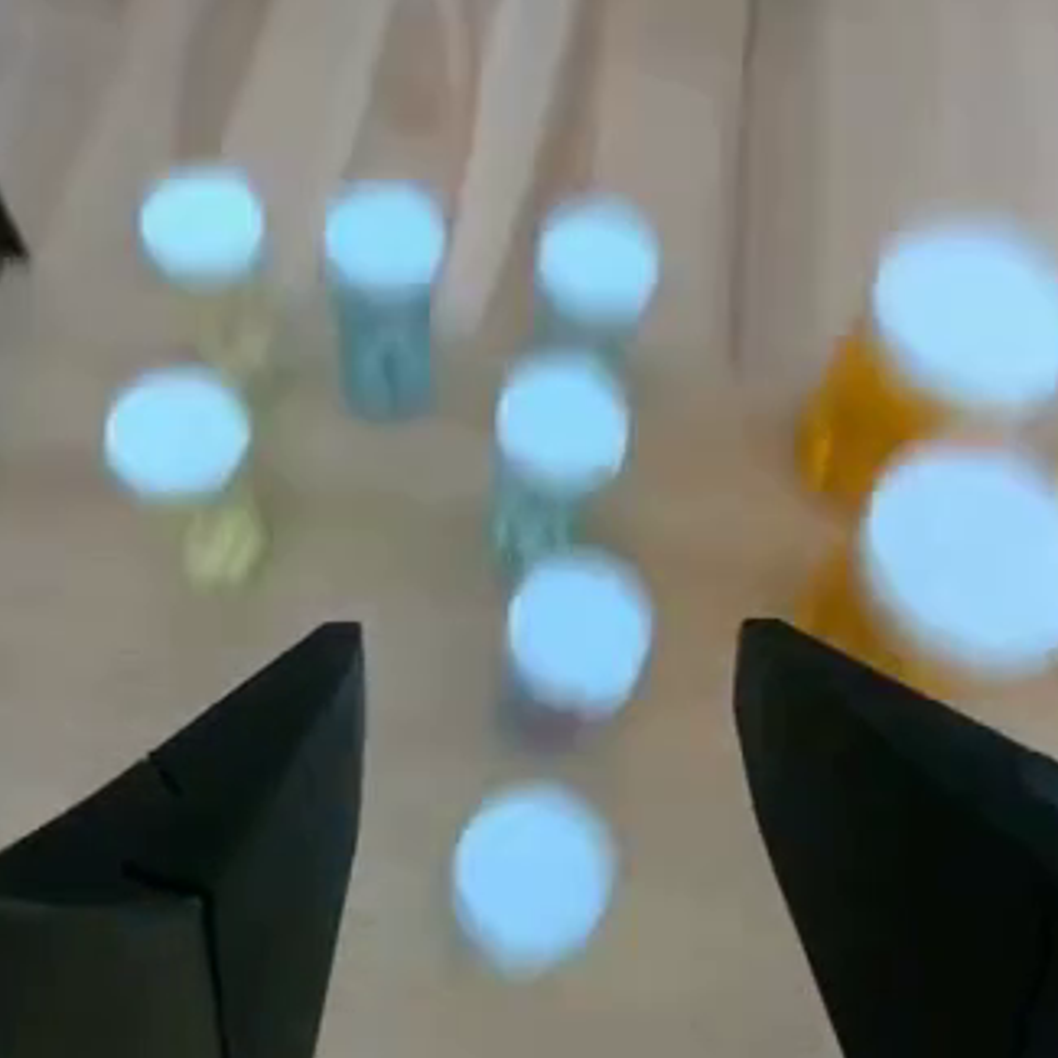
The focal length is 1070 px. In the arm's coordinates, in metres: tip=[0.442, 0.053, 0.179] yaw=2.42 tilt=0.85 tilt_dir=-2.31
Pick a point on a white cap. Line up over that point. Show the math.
White cap: at (984, 558)
Where the gripper would land: (526, 827)
Offset right in the image ~ 0.087 m
Offset up in the image ~ 0.048 m
Image right, in the arm's axes = (cos(yaw), sin(yaw)) = (cos(2.42), sin(2.42)) = (-0.751, 0.661)
Image up, in the arm's axes = (-sin(yaw), cos(yaw)) = (-0.661, -0.751)
Move = offset right * image right + offset up * image up = 0.087 * (-0.751, 0.661) + 0.048 * (-0.661, -0.751) = (-0.097, 0.021) m
Goal = tip + move = (0.442, 0.053) + (-0.097, 0.021) = (0.345, 0.074) m
Distance to move = sqrt((-0.097)**2 + 0.021**2) = 0.099 m
Already lined up (within 0.02 m)? 0.099 >= 0.02, so no
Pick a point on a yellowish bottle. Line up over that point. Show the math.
Yellowish bottle: at (180, 418)
Where the gripper would land: (526, 827)
Offset right in the image ~ -0.065 m
Offset up in the image ~ 0.077 m
Image right, in the arm's axes = (cos(yaw), sin(yaw)) = (cos(2.42), sin(2.42)) = (-0.751, 0.661)
Image up, in the arm's axes = (-sin(yaw), cos(yaw)) = (-0.661, -0.751)
Move = offset right * image right + offset up * image up = -0.065 * (-0.751, 0.661) + 0.077 * (-0.661, -0.751) = (-0.002, -0.101) m
Goal = tip + move = (0.442, 0.053) + (-0.002, -0.101) = (0.440, -0.048) m
Distance to move = sqrt((-0.002)**2 + (-0.101)**2) = 0.101 m
Already lined up (within 0.02 m)? 0.101 >= 0.02, so no
